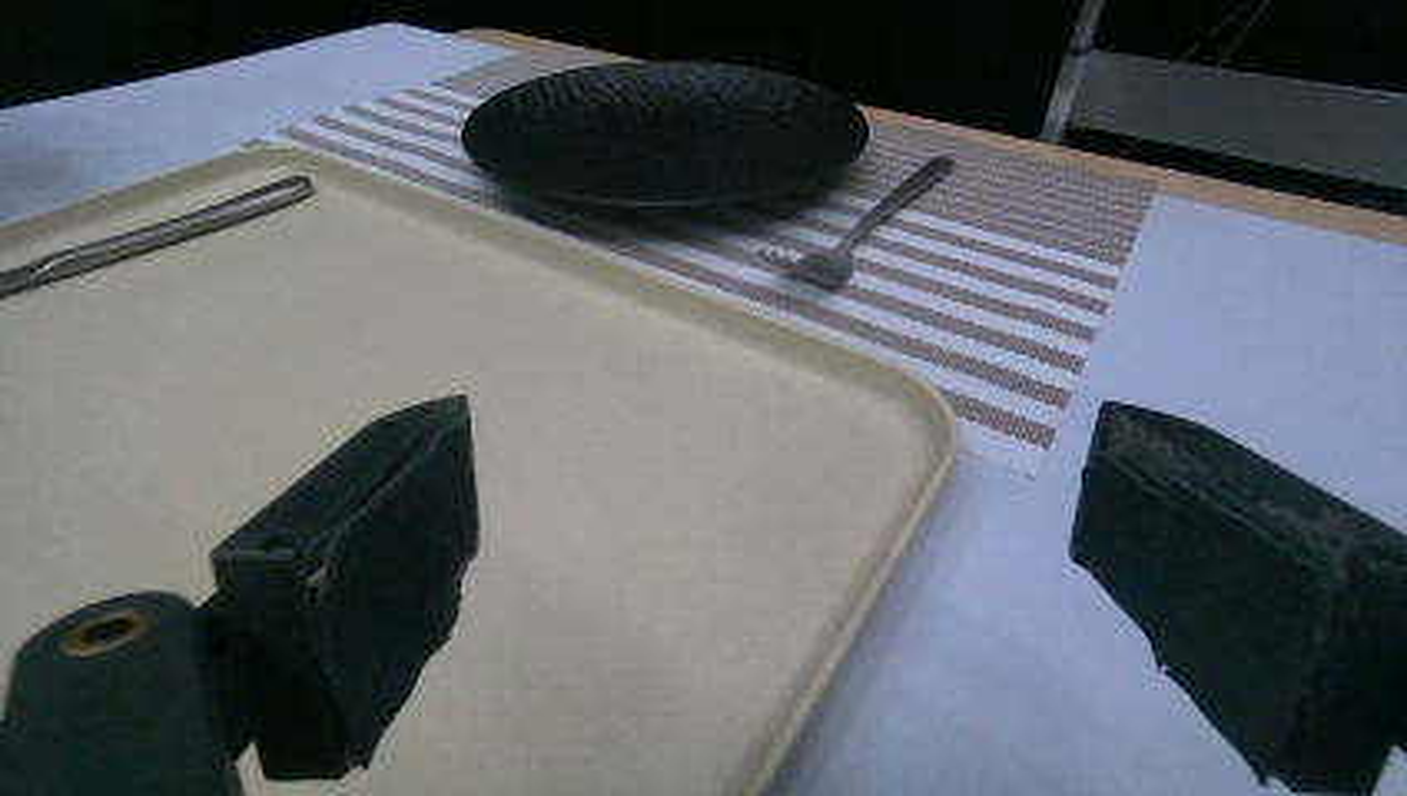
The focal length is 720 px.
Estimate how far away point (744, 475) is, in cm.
20.8
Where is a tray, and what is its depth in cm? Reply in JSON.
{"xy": [715, 456], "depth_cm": 21.4}
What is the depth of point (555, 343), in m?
0.257
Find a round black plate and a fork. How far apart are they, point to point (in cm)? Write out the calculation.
Round black plate: pixel (662, 134), depth ≈ 40.0 cm
Fork: pixel (827, 266), depth ≈ 29.5 cm
Gap in the image plane ≈ 11.8 cm
Depth gap = 40.0 - 29.5 = 10.5 cm
Distance = √(gap in the image plane² + depth gap²) = √(11.8² + 10.5²) = 15.8 cm
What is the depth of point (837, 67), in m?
1.678
